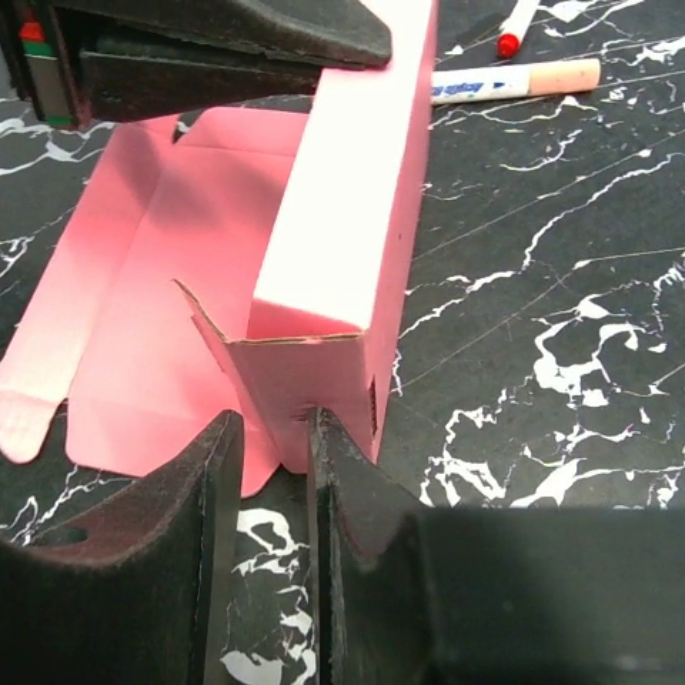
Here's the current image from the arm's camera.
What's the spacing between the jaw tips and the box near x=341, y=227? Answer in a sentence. The box near x=341, y=227 sits 49mm from the gripper's fingertips.
